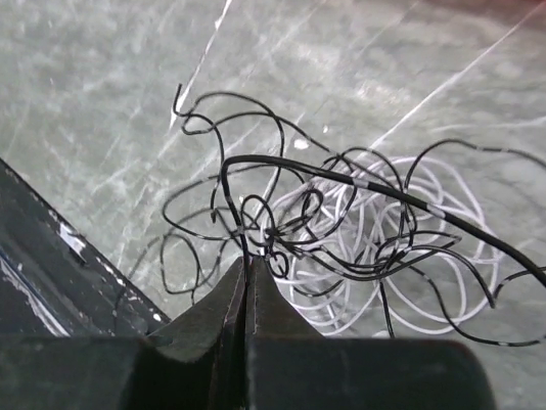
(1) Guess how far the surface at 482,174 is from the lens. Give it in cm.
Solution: Somewhere near 17.8 centimetres.
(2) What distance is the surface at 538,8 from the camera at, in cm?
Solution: I'd estimate 17.1 centimetres.
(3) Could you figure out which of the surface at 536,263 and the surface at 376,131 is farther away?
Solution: I'd go with the surface at 376,131.
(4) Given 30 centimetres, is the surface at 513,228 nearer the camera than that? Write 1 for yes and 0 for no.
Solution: 1
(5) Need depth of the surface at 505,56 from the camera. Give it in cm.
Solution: 17.5 centimetres or so.
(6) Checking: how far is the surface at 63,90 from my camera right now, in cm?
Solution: Its depth is about 29.9 centimetres.
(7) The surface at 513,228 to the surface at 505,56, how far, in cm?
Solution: Roughly 7.4 centimetres in a straight line.
